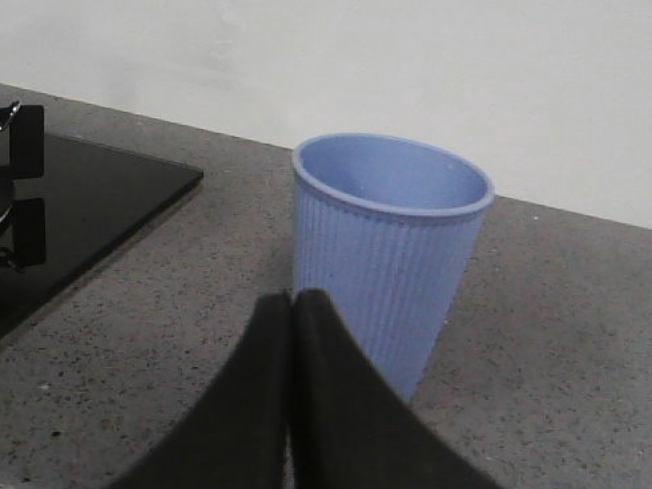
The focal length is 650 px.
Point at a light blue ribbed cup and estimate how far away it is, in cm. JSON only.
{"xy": [371, 184], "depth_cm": 30.3}
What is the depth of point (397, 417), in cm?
7.5
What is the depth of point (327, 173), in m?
0.291
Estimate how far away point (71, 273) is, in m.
0.349
